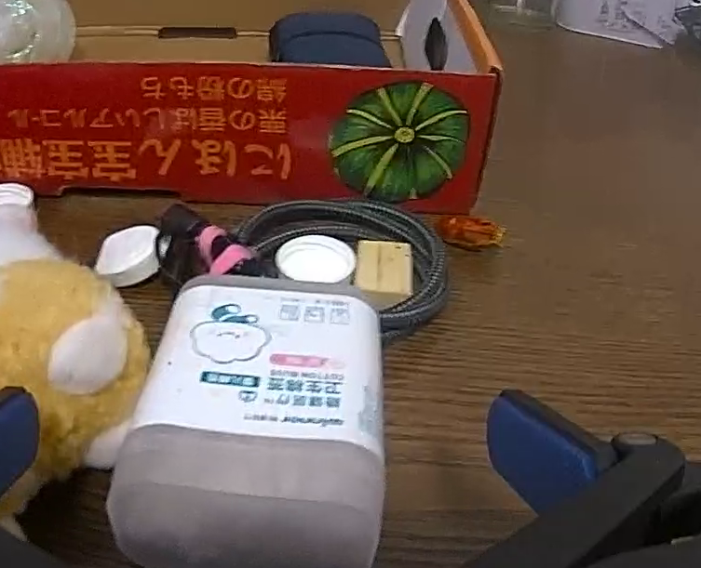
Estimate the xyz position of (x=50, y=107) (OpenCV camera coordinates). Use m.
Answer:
(-0.128, -0.075, 0.271)

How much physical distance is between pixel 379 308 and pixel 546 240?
0.10m

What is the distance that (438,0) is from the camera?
0.39 meters

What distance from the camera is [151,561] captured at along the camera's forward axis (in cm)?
16.2

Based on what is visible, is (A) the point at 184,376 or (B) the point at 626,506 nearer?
(B) the point at 626,506

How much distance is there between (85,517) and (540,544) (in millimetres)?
156

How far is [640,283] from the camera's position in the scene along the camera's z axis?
11.42 inches

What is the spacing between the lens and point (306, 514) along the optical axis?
0.15 meters

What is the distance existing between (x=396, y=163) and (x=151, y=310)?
121 mm

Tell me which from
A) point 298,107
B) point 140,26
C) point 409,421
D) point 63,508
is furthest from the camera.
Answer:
point 140,26

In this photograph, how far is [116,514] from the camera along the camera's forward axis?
0.519ft

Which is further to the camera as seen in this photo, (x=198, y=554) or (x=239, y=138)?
(x=239, y=138)

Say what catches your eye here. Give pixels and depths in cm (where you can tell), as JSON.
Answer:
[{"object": "red cardboard box", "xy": [154, 137], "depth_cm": 28.3}, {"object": "cotton swab box", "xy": [256, 416], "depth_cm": 16.6}, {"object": "coiled cable", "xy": [358, 248]}]

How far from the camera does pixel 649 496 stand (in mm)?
78

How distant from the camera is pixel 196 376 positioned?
0.571 ft

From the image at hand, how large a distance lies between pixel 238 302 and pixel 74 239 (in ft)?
0.40

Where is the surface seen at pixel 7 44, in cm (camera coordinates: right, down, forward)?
(-20.9, -14.7, 37.1)

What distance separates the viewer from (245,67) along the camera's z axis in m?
0.26
